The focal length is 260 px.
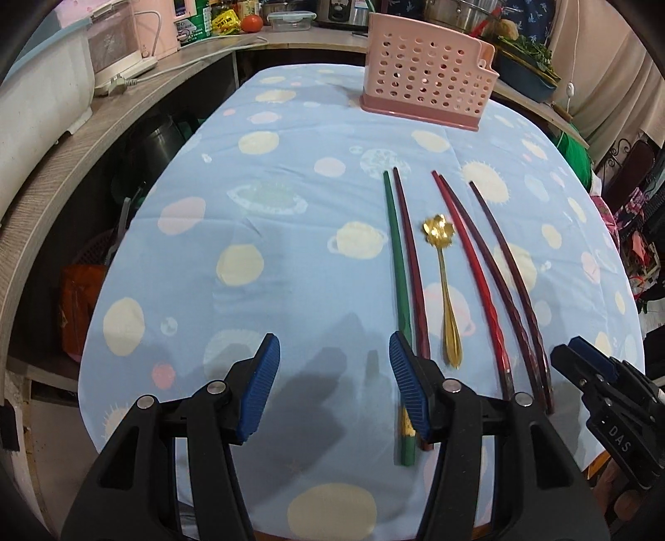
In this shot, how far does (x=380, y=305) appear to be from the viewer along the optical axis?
0.165 meters

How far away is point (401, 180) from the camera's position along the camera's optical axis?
226 mm

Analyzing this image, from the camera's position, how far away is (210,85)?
471 mm

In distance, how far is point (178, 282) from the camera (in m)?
0.163

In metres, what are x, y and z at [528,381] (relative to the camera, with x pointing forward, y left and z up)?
(0.138, -0.148, -0.085)

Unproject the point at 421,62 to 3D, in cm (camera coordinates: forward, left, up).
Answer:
(22.5, -10.9, 25.7)

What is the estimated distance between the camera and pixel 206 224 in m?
0.190

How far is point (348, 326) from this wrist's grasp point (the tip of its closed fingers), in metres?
0.028

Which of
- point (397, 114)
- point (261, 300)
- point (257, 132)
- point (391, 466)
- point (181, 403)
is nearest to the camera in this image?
point (181, 403)

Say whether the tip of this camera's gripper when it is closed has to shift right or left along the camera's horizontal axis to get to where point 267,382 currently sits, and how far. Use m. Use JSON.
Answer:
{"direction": "left", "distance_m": 0.027}

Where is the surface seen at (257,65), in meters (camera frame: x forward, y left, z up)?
(0.548, 0.224, 0.599)

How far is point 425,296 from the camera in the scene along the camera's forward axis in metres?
0.170

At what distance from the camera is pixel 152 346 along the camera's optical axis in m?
0.139

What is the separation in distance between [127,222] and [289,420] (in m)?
0.496

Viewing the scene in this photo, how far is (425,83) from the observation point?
0.251 metres

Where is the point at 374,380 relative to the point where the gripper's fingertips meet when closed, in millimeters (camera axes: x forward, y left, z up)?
(11, -25, -31)

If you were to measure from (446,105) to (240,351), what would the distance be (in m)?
0.377

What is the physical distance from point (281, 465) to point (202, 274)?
0.452 feet

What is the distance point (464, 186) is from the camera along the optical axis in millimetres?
231

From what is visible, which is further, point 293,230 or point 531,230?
point 531,230

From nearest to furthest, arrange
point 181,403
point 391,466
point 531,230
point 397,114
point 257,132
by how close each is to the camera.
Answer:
point 181,403 < point 391,466 < point 531,230 < point 257,132 < point 397,114

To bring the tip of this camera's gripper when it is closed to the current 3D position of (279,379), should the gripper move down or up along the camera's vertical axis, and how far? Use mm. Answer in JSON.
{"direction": "down", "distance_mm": 30}

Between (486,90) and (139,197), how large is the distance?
2.069 feet

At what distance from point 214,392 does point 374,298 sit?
11.9cm

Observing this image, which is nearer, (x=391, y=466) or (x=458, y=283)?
(x=391, y=466)

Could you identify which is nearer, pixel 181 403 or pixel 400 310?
pixel 181 403

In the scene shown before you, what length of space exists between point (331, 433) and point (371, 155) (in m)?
0.245
